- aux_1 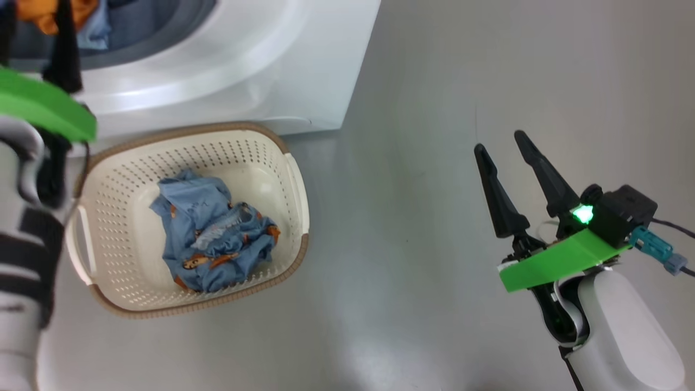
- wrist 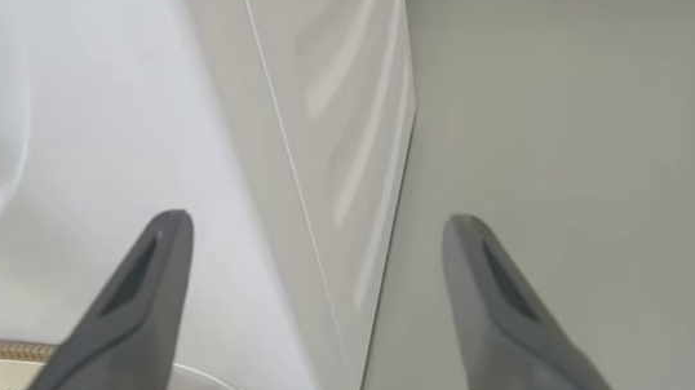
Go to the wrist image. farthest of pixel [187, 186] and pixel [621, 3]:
Pixel [621, 3].
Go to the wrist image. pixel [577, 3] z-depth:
78.2 cm.
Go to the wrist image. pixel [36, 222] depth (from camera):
32.0 cm.
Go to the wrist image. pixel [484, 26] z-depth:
78.3 cm.
